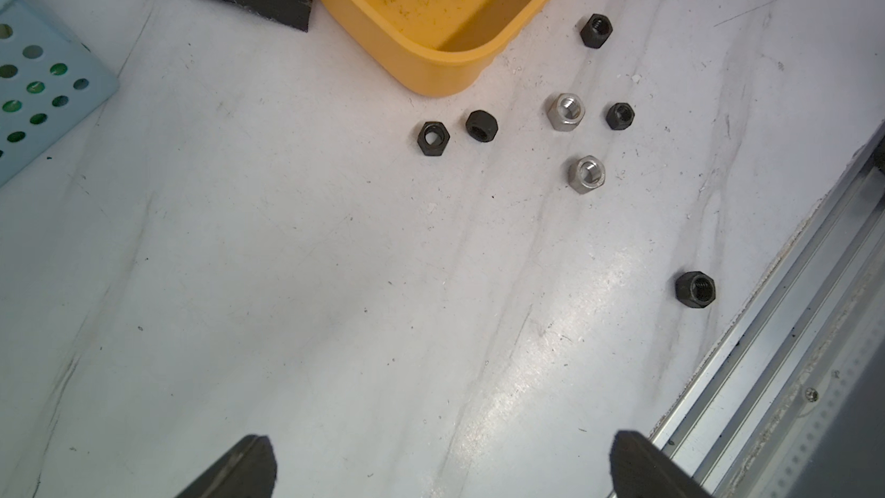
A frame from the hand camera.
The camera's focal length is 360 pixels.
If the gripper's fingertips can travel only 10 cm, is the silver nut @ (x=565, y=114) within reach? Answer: No
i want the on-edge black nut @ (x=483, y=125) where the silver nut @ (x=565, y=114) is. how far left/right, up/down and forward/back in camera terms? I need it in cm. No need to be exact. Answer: 7 cm to the right, 2 cm up and 3 cm forward
